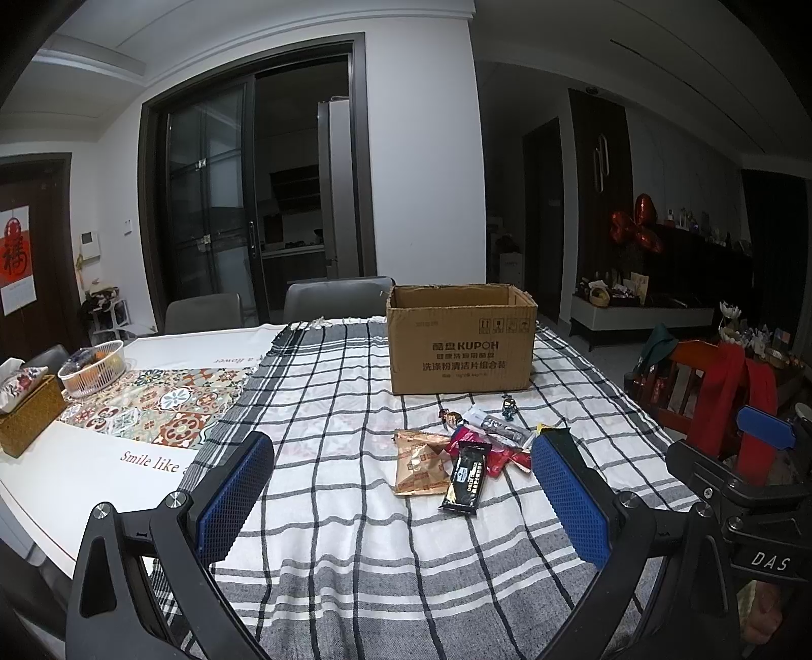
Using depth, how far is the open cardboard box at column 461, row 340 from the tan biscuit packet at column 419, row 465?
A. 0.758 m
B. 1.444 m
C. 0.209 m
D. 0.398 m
C. 0.209 m
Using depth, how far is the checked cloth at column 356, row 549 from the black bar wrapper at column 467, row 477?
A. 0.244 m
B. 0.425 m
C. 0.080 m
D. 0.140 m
D. 0.140 m
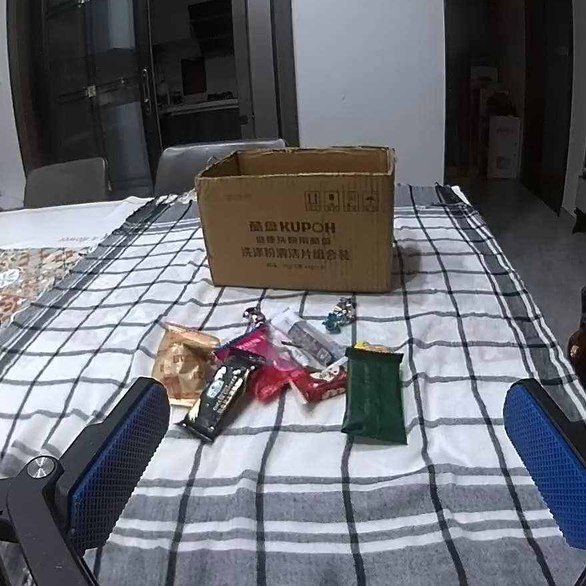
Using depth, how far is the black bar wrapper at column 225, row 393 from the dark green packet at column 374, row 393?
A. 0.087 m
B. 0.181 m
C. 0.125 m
C. 0.125 m
